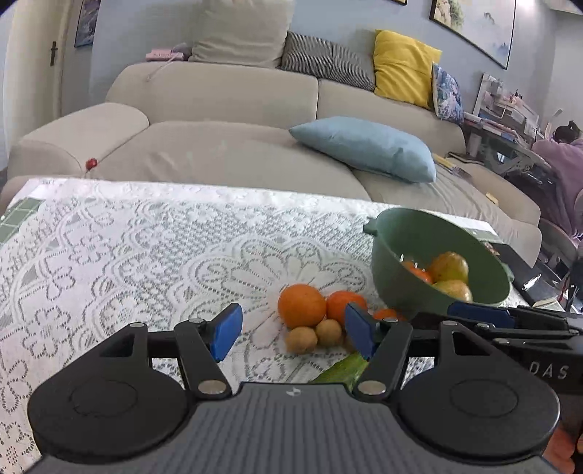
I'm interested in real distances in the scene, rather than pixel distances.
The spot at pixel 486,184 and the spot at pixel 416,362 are 120.0 cm apart.
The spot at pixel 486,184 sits 103.6 cm from the camera.
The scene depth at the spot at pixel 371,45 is 115.4 cm.
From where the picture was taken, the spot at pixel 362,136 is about 73.6 cm away.
